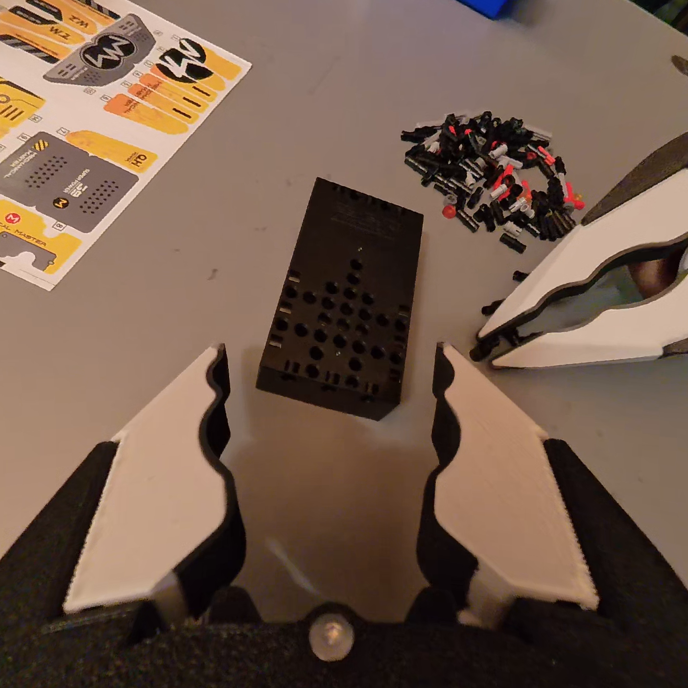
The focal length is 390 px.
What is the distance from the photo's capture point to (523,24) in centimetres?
39.6

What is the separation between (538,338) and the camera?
181mm

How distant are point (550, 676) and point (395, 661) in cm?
1.9

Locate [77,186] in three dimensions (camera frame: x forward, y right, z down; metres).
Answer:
(0.190, -0.125, -0.071)

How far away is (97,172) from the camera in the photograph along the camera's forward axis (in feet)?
0.647

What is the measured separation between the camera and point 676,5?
2465mm

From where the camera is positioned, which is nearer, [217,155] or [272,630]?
[272,630]

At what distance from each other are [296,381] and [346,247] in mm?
69

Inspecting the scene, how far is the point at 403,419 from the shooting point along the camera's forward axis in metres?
0.178

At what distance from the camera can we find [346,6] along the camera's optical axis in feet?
1.073

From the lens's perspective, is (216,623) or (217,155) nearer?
(216,623)

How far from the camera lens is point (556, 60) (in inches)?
14.96

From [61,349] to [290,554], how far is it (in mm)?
120

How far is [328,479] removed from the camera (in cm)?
15.6

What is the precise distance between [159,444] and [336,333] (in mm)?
89

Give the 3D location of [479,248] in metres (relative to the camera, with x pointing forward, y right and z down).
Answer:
(0.244, 0.080, -0.054)

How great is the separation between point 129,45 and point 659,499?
0.377 m

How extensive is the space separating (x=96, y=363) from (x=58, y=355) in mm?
14

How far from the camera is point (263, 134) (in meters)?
0.240

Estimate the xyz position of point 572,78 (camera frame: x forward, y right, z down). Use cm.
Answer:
(37.4, 19.5, -22.4)
